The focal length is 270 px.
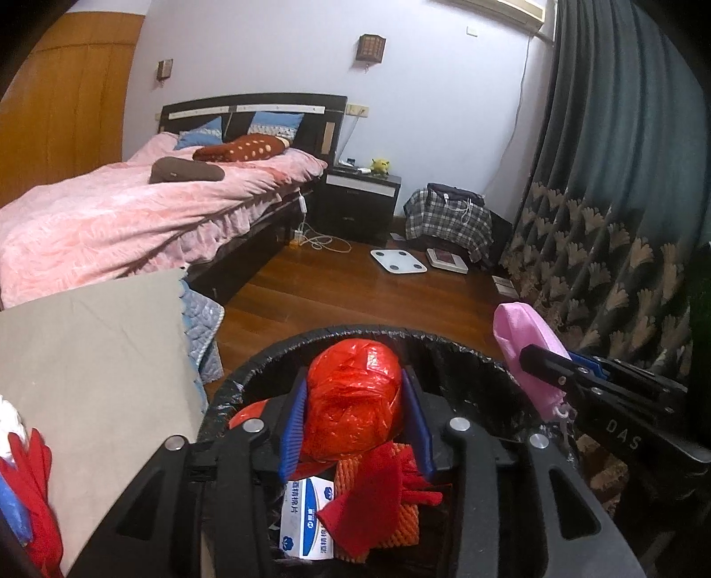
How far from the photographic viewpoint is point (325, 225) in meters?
1.80

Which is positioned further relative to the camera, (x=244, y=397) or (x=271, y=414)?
(x=244, y=397)

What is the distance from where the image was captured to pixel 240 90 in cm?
161.9

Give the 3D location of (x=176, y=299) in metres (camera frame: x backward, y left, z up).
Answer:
(-0.312, 0.244, 0.005)

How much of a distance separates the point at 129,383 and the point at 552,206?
1.85 m

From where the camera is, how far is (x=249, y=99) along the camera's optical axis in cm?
163.6

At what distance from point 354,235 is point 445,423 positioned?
1800 millimetres

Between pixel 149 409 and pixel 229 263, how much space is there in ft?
2.96

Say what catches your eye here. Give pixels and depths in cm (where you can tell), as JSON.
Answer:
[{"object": "pink face mask", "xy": [525, 343], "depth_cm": 15.0}, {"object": "black-lined bin", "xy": [356, 343], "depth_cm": 11.4}, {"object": "red glove", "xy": [40, 489]}, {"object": "beige-covered worktop", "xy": [98, 365]}, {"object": "balled red plastic bag", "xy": [351, 400], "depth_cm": 9.6}]

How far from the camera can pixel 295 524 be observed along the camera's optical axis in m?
0.20

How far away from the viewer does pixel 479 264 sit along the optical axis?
1.84 metres

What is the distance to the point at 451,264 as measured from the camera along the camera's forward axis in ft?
5.71

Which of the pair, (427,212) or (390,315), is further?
(427,212)

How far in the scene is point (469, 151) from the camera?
167.0cm

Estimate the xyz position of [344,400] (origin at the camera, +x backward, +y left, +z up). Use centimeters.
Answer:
(-9.6, 0.4, -3.6)

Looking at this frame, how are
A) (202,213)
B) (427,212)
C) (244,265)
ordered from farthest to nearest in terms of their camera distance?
(427,212), (244,265), (202,213)

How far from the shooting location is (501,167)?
1.67m

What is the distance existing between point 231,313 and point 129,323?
2.668 feet
